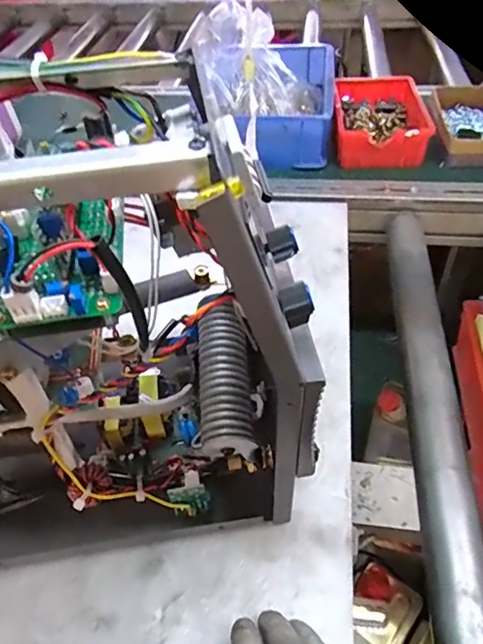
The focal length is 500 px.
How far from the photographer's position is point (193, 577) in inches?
14.67

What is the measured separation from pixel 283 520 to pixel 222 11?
0.753 m

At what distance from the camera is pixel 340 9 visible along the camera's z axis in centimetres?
151.0

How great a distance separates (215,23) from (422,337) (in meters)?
0.567

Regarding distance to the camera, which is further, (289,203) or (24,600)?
(289,203)

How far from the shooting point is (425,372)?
499 mm

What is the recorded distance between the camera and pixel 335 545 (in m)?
0.380

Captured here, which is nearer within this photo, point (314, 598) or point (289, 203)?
point (314, 598)

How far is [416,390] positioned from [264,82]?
20.87 inches

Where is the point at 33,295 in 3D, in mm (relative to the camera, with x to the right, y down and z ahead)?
(-90, -11, 217)

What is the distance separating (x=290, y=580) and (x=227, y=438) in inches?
4.98

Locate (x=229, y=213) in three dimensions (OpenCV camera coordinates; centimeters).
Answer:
(-0.5, -4.4, 20.2)

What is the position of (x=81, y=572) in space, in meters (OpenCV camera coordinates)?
(-0.121, 0.189, 0.379)

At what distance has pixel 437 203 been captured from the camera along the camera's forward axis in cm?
70.6

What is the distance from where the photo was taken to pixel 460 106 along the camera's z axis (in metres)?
0.832

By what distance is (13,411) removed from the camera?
1.036 ft

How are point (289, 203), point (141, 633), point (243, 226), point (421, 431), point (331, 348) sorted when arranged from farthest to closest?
point (289, 203) → point (331, 348) → point (421, 431) → point (141, 633) → point (243, 226)

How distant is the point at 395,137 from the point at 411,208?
10.6 centimetres

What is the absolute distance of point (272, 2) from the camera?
1426mm

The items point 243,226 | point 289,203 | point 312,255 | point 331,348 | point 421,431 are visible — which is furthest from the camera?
point 289,203

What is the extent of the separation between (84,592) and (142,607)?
0.045 m

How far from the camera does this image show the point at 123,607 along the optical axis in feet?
1.188
